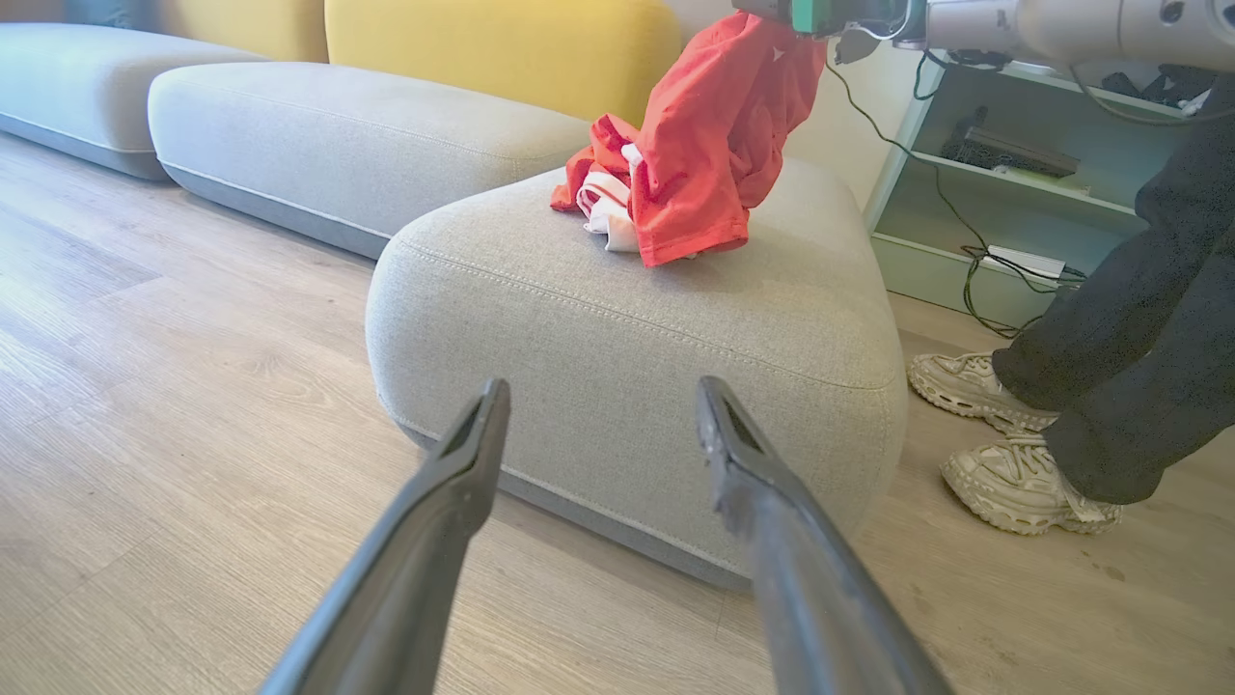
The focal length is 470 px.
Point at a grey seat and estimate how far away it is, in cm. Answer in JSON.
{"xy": [626, 338], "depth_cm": 41.8}
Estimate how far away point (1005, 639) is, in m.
0.565
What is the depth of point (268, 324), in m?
0.872
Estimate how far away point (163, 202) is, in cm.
122.1
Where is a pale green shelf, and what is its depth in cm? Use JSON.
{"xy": [1012, 193], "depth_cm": 131.1}
